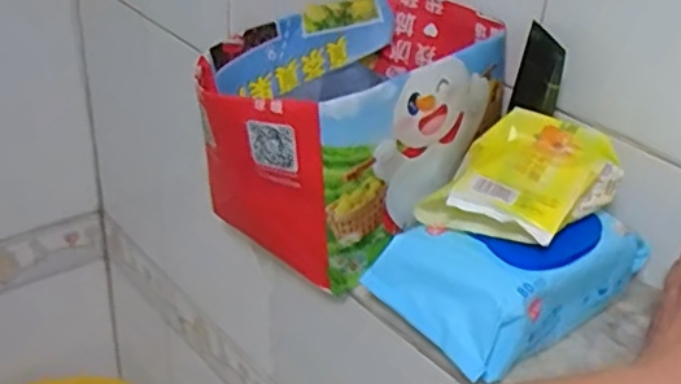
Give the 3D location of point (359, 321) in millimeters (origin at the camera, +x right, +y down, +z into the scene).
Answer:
(18, 111, 629)

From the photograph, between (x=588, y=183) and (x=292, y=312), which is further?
(x=292, y=312)

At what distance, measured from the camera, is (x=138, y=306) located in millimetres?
1025

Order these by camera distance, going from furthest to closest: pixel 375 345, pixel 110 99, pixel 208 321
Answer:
pixel 110 99, pixel 208 321, pixel 375 345

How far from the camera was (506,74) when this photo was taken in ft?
1.94

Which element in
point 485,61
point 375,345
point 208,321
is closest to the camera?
point 485,61

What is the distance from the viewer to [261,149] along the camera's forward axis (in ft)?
1.60

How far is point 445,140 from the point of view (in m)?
0.54

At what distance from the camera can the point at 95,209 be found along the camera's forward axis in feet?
3.04

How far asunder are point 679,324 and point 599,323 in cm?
12.9

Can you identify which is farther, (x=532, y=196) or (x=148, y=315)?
(x=148, y=315)

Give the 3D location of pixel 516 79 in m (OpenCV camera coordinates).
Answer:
(0.145, -0.092, 0.588)

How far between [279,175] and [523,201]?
0.536 feet

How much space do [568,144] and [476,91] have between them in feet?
0.26

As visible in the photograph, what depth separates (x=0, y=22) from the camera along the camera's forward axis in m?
0.77

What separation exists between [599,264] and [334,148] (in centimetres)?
19.2

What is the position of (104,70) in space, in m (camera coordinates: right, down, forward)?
(-0.270, -0.140, 0.855)

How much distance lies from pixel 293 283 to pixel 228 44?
0.713 feet

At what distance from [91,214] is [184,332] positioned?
0.20m

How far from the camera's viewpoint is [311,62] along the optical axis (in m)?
0.61

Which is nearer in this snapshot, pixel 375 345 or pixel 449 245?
pixel 449 245

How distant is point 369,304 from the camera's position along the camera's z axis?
527mm

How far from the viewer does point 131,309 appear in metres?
1.02
